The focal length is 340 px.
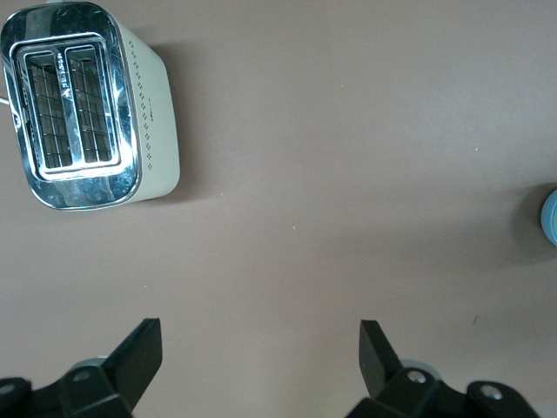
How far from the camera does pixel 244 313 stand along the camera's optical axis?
621 millimetres

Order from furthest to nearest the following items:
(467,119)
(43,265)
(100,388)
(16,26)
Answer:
(43,265) → (467,119) → (16,26) → (100,388)

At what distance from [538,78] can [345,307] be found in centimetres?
50.3

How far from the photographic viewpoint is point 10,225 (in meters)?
0.617

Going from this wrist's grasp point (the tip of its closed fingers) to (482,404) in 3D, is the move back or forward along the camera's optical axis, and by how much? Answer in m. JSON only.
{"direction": "back", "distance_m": 0.073}

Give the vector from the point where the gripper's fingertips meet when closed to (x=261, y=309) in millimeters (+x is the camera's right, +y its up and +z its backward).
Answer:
(-26, -115, -454)

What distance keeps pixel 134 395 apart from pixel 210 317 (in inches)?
20.59

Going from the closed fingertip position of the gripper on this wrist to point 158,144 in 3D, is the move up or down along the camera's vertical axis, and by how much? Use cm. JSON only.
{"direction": "up", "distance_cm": 16.1}

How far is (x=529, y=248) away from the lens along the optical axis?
58.6 cm

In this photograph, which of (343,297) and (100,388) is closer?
(100,388)

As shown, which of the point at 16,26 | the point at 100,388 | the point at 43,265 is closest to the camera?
the point at 100,388

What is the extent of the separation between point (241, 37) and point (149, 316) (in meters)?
0.525

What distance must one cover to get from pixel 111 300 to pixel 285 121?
1.508ft

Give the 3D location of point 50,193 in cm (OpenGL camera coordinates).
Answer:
(-30.0, 2.5, -43.6)

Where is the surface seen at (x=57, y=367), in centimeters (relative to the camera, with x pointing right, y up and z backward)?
(-43.4, -29.9, -64.8)

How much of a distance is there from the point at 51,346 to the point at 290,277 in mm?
480

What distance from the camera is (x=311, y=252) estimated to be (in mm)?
602

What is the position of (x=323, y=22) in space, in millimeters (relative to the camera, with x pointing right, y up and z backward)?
(70, 315, -554)

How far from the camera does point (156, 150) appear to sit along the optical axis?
1.577ft

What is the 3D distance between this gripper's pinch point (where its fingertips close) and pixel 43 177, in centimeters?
41.7

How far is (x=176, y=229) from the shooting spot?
1.991 ft

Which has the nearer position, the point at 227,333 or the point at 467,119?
the point at 467,119

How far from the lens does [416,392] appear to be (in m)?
0.097

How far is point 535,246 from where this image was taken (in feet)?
1.919

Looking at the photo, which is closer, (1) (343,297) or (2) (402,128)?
(2) (402,128)

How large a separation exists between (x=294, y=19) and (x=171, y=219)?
401mm

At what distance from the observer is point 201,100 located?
0.577 metres
